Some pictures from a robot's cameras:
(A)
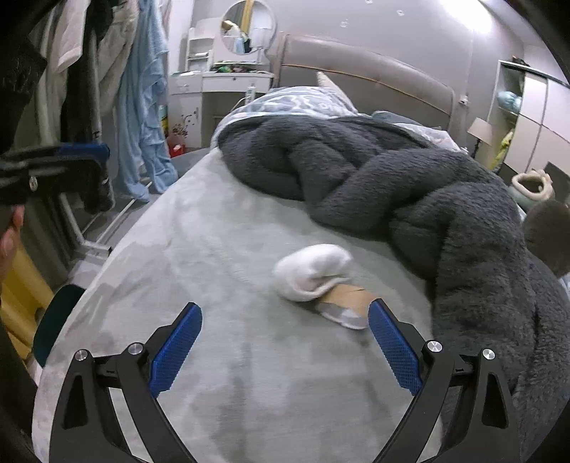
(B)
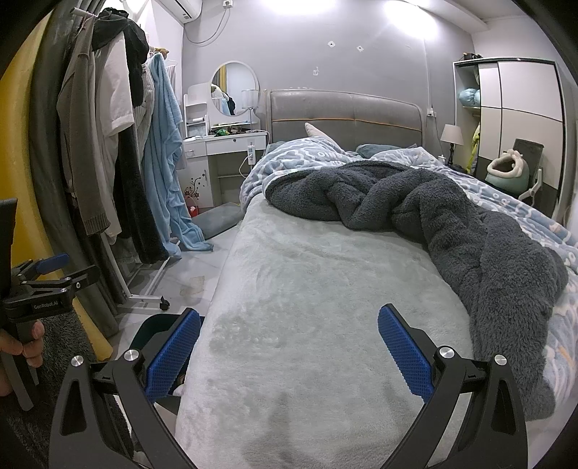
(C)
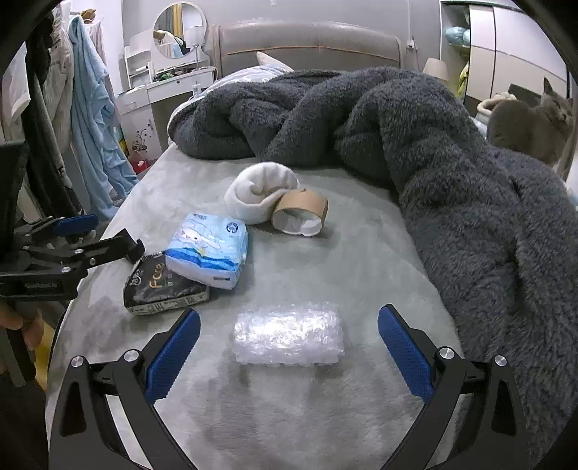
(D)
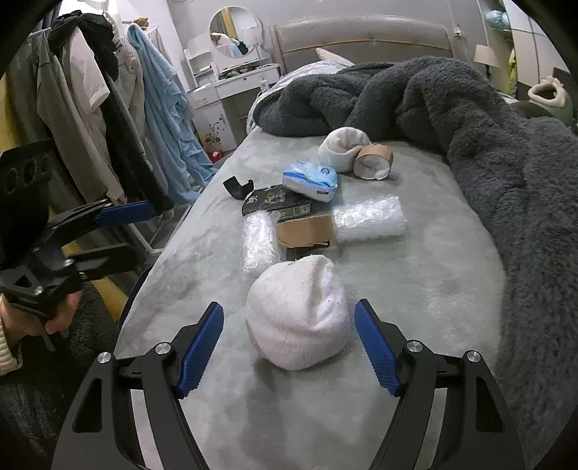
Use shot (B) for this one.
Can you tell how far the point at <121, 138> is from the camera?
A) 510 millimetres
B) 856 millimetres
A
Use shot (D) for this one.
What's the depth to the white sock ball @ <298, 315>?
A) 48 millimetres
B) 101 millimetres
B
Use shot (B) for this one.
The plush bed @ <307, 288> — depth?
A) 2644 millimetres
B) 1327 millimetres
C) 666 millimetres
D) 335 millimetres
D
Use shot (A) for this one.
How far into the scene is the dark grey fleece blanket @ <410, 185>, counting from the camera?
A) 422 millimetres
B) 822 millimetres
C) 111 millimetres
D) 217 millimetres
D
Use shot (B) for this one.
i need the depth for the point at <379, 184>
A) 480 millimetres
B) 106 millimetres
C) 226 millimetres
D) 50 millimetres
A
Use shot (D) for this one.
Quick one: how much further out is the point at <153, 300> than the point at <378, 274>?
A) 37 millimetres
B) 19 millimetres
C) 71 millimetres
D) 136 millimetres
A
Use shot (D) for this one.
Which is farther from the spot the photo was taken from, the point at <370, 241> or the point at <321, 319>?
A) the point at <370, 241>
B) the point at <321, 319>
A
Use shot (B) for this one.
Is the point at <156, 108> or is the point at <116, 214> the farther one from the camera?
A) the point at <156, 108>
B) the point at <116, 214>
A
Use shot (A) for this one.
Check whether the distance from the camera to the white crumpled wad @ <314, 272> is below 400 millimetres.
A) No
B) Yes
B
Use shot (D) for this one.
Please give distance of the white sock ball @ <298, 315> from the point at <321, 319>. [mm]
11 millimetres.
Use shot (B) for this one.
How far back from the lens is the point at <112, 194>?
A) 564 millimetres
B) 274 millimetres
A
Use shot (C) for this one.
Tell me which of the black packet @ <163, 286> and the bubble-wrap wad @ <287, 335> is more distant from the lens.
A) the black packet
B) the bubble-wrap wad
A
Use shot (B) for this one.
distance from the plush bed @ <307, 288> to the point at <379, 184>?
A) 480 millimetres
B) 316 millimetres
B
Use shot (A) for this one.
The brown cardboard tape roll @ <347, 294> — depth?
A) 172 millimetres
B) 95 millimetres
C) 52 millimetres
A
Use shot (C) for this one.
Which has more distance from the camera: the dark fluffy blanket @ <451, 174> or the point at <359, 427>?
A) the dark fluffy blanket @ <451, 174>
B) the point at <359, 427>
A
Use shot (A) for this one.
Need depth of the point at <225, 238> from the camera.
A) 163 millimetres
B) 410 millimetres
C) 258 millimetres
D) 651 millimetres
C
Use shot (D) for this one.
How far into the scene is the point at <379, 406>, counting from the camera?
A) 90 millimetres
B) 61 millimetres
A
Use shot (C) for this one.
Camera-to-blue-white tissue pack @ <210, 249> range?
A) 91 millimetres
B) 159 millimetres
B
